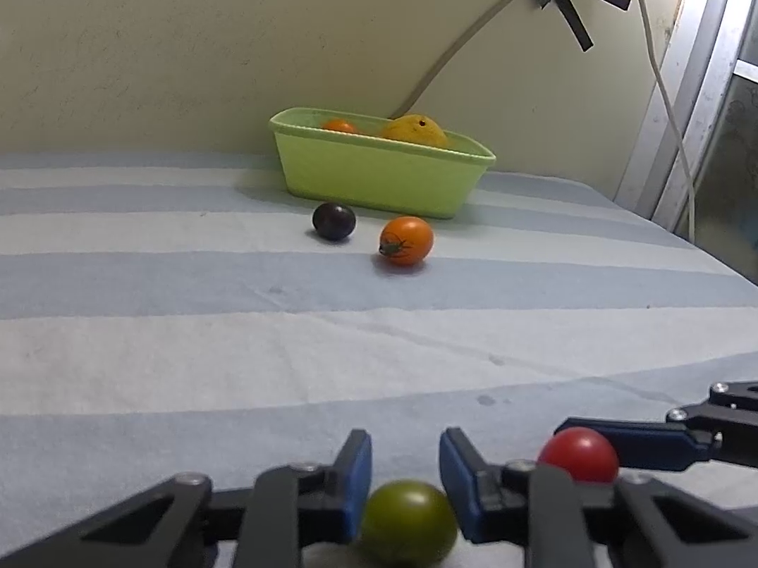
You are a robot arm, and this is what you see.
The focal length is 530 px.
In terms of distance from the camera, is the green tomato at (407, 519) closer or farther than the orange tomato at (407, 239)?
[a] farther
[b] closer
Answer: b
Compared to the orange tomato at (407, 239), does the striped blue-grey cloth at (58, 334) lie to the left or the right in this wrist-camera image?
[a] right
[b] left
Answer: b
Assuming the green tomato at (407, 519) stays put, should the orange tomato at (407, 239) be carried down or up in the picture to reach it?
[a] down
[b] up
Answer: a
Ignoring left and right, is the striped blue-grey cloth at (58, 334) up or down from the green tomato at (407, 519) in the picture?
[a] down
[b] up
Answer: b
